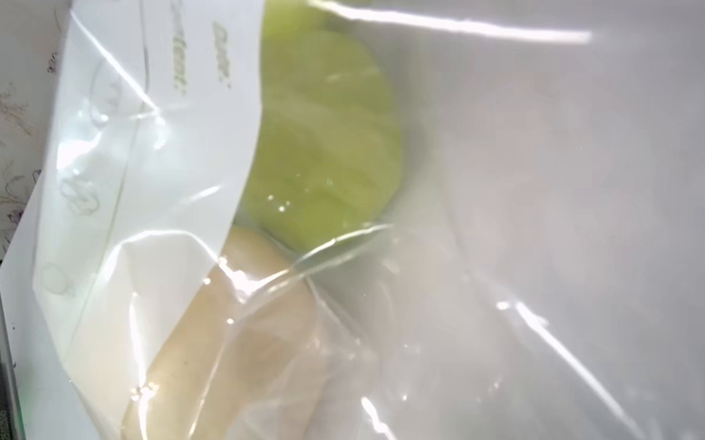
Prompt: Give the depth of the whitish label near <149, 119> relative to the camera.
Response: 4.9 inches

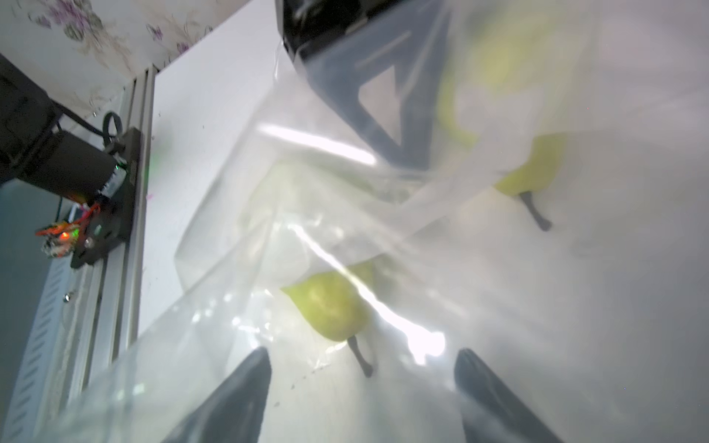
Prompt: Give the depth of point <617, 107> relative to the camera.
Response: 5.4 inches

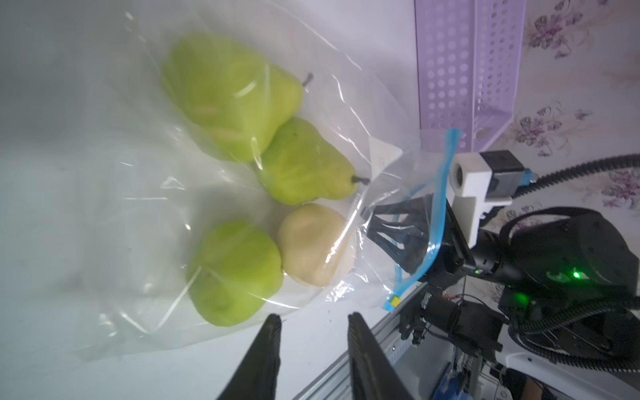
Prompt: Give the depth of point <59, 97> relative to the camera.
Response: 4.9 inches

